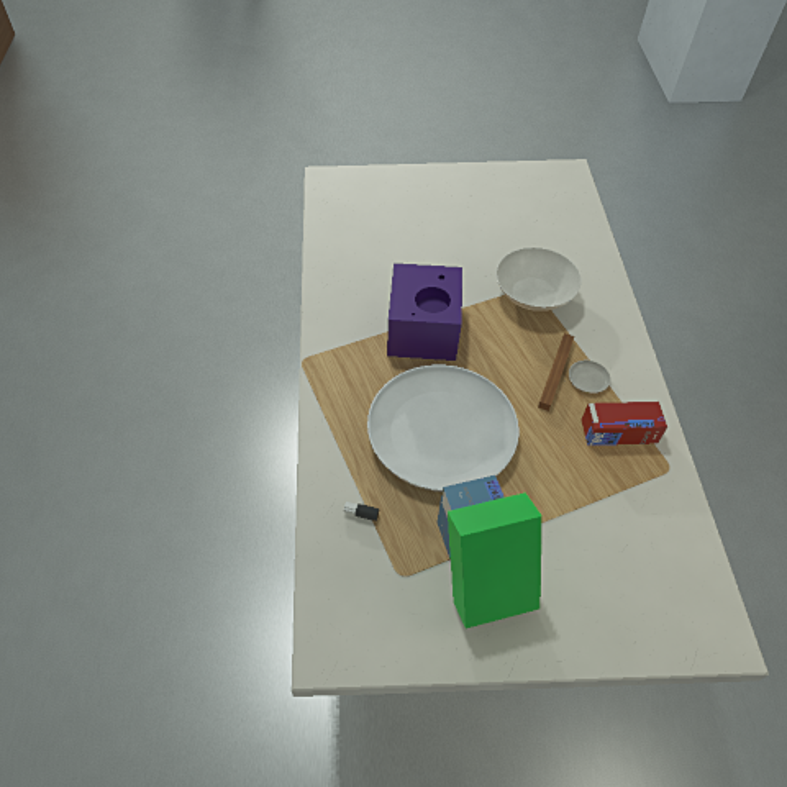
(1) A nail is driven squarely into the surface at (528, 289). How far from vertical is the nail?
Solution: 0°
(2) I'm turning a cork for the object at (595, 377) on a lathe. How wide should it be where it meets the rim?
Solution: 5.5 cm
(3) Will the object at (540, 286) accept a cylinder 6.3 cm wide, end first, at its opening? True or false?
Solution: true
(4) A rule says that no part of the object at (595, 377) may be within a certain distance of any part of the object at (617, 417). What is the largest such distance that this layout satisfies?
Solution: 3.9 cm
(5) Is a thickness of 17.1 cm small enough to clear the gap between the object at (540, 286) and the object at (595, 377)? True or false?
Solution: false
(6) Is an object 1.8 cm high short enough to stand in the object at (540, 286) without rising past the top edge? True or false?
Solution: true
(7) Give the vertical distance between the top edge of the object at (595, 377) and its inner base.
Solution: 0.6 cm
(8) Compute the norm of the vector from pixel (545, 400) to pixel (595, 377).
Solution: 9.5 cm
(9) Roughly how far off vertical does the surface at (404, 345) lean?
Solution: 0°
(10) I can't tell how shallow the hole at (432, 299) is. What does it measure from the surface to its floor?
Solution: 2.2 cm
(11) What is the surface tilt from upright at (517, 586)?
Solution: 24°
